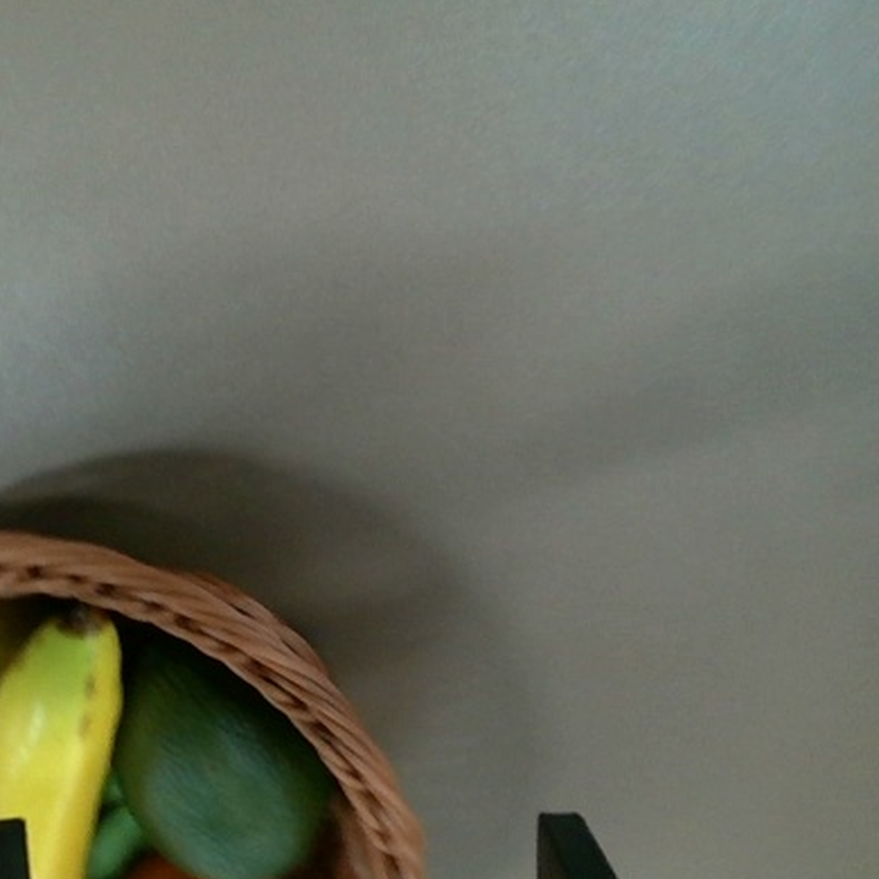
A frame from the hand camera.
For the fingers to line up with the banana at pixel <48, 735>, the hand should shift 7.1 centimeters left.
Moving straight along its axis, the tool tip reaches the level of the banana at pixel <48, 735> after 8.2 centimeters.
